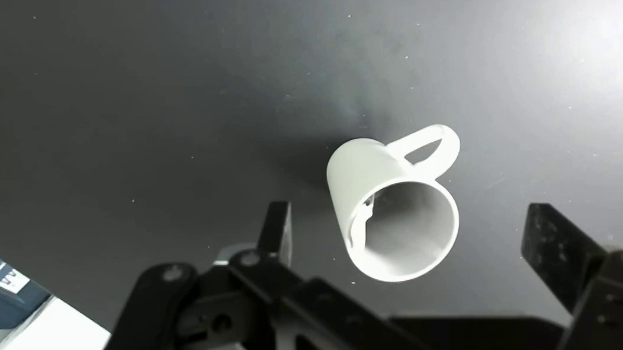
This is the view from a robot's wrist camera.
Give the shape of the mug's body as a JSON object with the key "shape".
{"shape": "cylindrical"}
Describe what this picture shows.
A white mug lies on its side on a dark surface, with a black gripper reaching in from the bottom and right edges of the view.
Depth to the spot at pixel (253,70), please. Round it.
Around 15 inches.
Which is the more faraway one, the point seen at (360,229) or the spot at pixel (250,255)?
My answer is the point seen at (360,229).
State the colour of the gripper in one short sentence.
The gripper is black.
